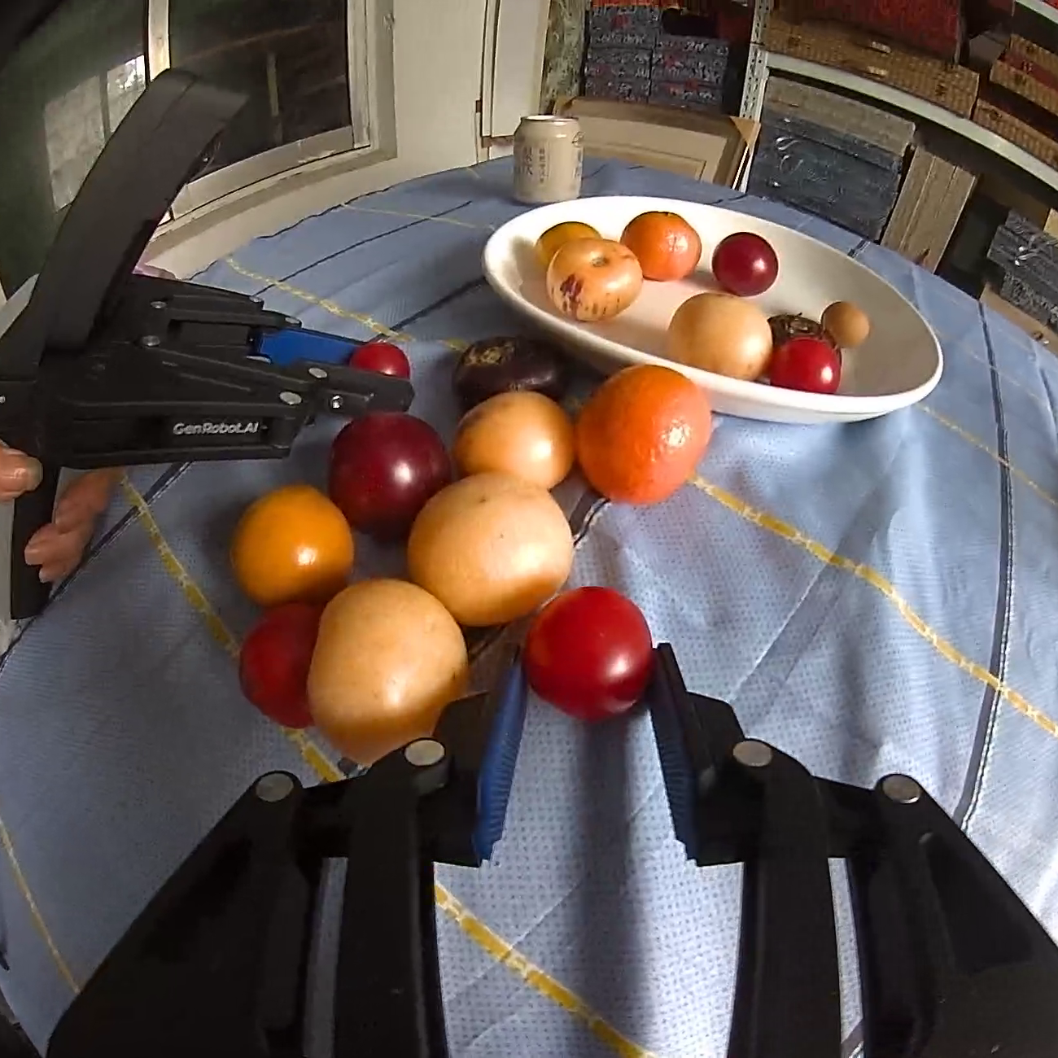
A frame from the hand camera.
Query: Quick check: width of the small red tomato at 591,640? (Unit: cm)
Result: 2.9 centimeters
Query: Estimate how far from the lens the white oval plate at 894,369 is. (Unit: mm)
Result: 218 millimeters
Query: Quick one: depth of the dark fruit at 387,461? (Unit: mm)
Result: 138 millimeters
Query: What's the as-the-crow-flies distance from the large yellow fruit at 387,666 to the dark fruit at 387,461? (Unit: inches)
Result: 2.7 inches
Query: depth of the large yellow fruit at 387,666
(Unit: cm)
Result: 9.6 centimeters
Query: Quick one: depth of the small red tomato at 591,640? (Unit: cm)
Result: 10.5 centimeters
